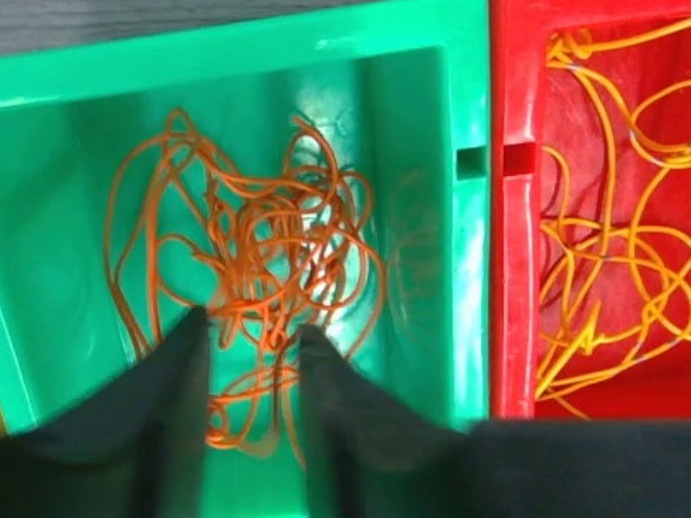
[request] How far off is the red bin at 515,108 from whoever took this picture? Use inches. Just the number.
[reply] 5.2
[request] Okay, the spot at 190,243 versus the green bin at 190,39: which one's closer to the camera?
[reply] green bin at 190,39
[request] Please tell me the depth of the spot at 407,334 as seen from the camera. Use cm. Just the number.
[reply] 19.3
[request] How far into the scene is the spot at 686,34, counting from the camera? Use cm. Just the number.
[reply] 20.9
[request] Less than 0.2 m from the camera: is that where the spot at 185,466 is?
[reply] yes
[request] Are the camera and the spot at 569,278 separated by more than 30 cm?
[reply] no
